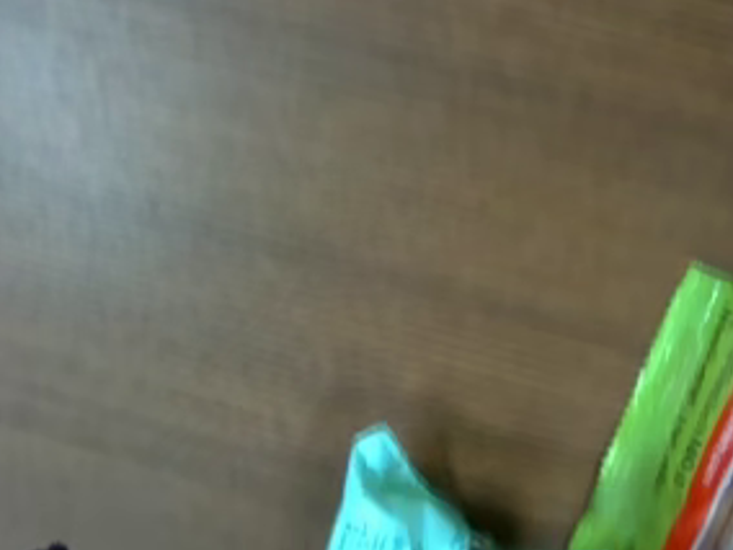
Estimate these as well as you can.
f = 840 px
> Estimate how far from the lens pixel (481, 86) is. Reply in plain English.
It's about 231 mm away.
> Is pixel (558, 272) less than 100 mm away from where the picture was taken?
no
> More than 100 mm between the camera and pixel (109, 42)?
yes
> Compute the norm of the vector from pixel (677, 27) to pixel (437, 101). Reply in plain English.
roughly 69 mm
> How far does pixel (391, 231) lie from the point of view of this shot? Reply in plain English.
Approximately 237 mm.
